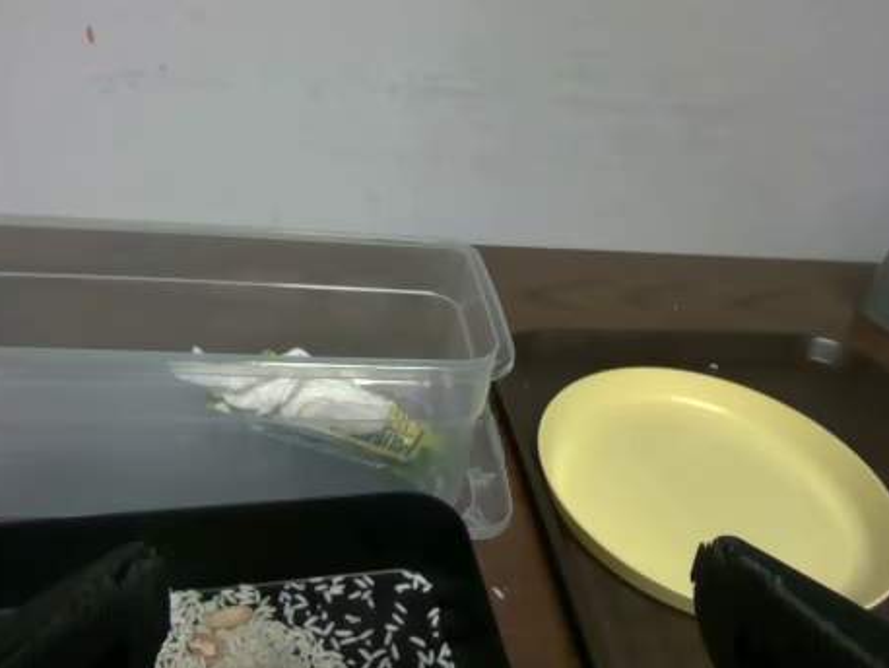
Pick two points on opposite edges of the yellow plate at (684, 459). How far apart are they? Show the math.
Physical size ≈ 17.5 cm
Edges: (552, 490), (886, 490)
Size in pixels = 886 − 552 = 334 px
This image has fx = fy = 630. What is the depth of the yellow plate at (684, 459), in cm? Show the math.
Depth = focal length × physical size / size in pixels = 630 × 17.5 / 334 = 33.0 cm
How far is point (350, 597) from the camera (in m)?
0.269
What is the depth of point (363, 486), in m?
0.288
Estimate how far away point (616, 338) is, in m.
0.463
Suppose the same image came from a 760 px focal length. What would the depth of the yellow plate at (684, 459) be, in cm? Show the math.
Depth = focal length × physical size / size in pixels = 760 × 17.5 / 334 = 39.8 cm
